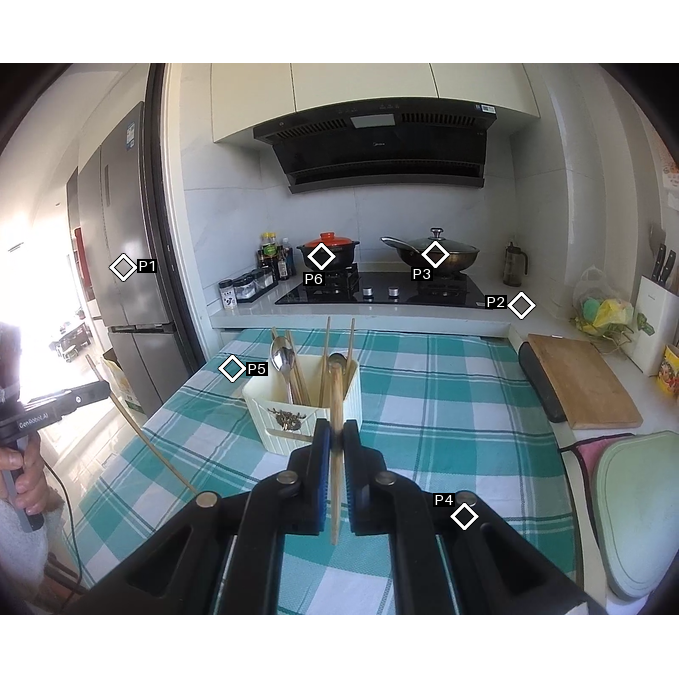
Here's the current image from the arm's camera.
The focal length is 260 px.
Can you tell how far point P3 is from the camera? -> Point P3 is at a depth of 752 millimetres.
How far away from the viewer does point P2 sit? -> The range from the camera to point P2 is 721 millimetres.
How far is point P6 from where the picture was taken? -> In this image, the depth of point P6 is roughly 928 millimetres.
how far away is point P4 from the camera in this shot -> Along the camera's viewing axis, point P4 is 56 millimetres out.
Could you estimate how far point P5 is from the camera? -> The estimated depth of point P5 from the camera is 679 millimetres.
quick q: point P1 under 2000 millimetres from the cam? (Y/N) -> Y
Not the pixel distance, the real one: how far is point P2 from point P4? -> From point P2 to point P4 it is 931 millimetres.
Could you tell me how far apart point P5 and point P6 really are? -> The 3D distance between point P5 and point P6 comes to 530 millimetres.
